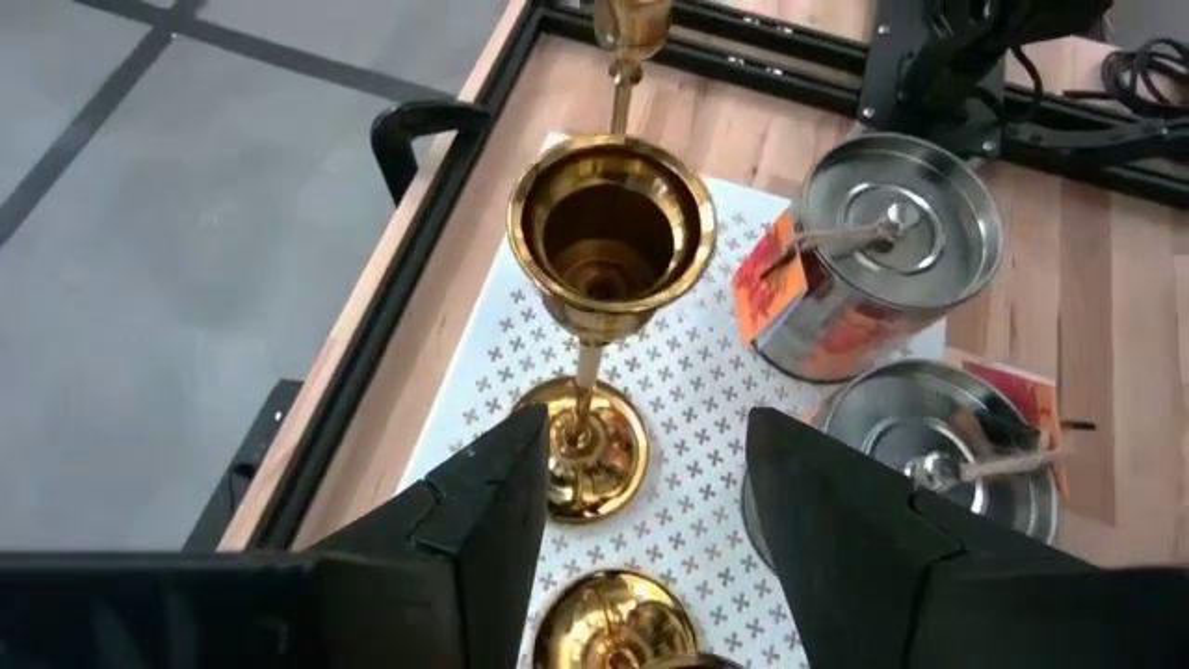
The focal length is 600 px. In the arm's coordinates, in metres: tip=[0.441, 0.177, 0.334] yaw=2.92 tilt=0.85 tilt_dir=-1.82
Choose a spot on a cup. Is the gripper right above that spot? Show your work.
Cup: at (615, 623)
Spot straight below the gripper: (610, 571)
Gap right in the picture ≈ 0.001 m
Gap up in the picture ≈ -0.020 m
Picture right, in the arm's axes = (cos(yaw), sin(yaw)) = (cos(2.92), sin(2.92)) = (-0.976, 0.220)
Picture up, in the arm's axes = (-sin(yaw), cos(yaw)) = (-0.220, -0.976)
Move = gap right × picture right + gap up × picture up = 0.001 × (-0.976, 0.220) + (-0.020) × (-0.220, -0.976) = (0.003, 0.020) m
Goal = tip + move = (0.441, 0.177) + (0.003, 0.020) = (0.444, 0.197) m
Distance to move = √(0.003² + 0.020²) = 0.02022 m
Lined up (within 0.02 m)? 0.02022 ≥ 0.02, so no
